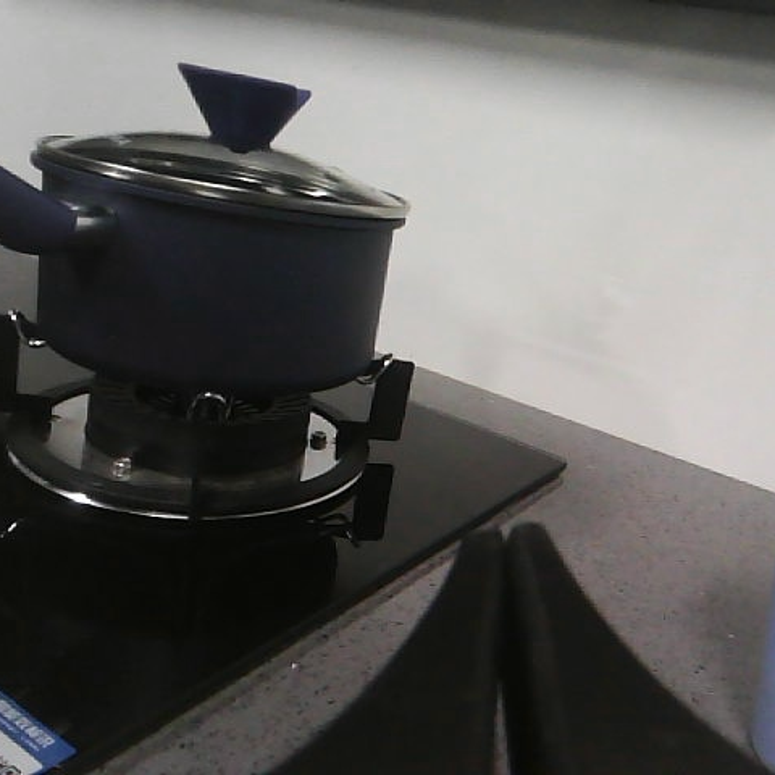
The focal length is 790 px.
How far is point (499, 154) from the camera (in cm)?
60.7
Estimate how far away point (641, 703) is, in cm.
7.0
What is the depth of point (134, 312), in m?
0.330
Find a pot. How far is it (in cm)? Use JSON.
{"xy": [218, 262], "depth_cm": 32.6}
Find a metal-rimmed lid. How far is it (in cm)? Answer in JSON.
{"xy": [192, 165], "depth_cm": 34.1}
